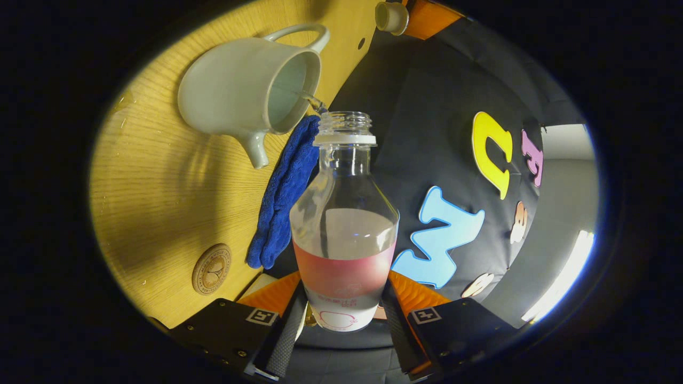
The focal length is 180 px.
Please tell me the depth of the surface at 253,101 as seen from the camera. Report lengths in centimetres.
6.4
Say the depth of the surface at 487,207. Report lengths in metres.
0.463
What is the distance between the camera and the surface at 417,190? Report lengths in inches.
17.1
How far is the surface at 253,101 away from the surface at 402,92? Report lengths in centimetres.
50.9
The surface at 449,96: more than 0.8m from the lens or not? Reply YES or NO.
NO
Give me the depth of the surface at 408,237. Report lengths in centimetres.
45.7
